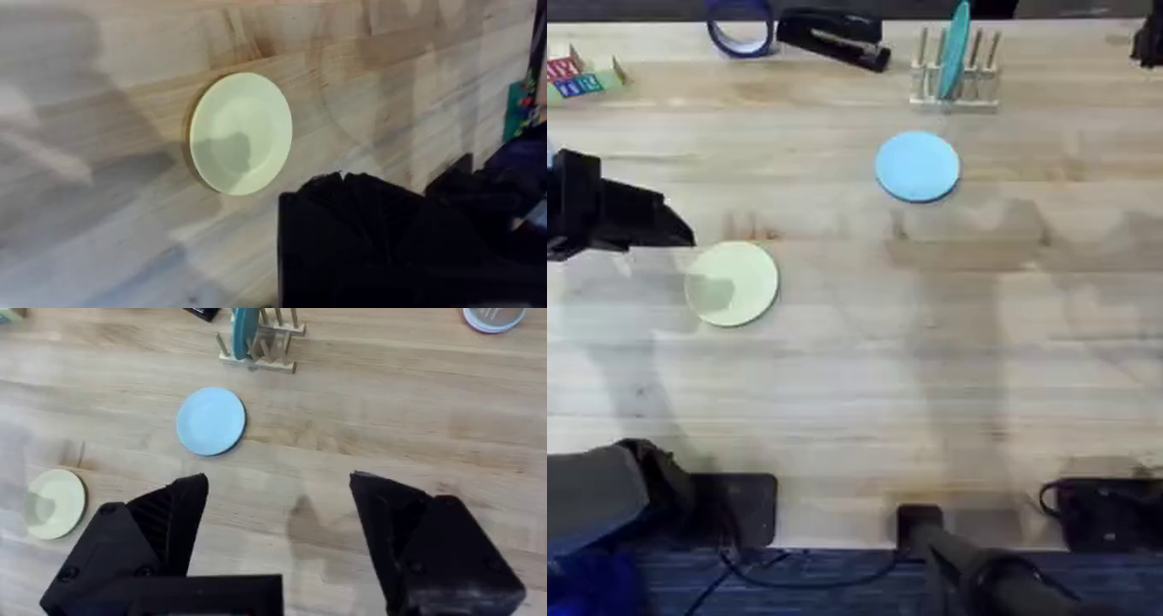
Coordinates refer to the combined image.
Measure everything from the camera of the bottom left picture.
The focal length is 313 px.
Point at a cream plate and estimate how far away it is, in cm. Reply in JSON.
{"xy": [55, 503], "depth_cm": 52.3}
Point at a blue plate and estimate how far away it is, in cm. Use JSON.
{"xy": [211, 420], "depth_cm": 50.5}
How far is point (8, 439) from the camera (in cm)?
56.7
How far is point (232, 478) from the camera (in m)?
0.48
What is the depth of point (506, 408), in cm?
44.1
